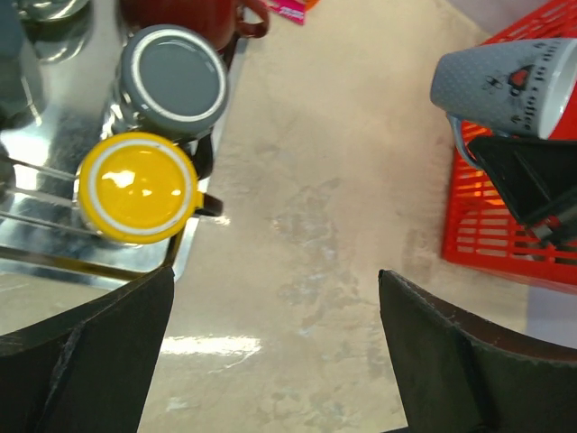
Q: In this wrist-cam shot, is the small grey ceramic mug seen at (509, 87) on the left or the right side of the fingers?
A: right
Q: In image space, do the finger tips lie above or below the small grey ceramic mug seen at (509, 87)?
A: below
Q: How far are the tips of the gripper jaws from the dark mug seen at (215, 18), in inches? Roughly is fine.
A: 10
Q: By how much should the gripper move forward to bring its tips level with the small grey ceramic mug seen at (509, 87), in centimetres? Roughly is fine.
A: 15
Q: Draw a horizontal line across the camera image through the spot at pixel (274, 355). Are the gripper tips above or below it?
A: above
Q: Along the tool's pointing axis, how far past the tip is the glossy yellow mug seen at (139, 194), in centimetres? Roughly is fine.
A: 10
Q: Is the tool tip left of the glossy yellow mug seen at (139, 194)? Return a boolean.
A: false
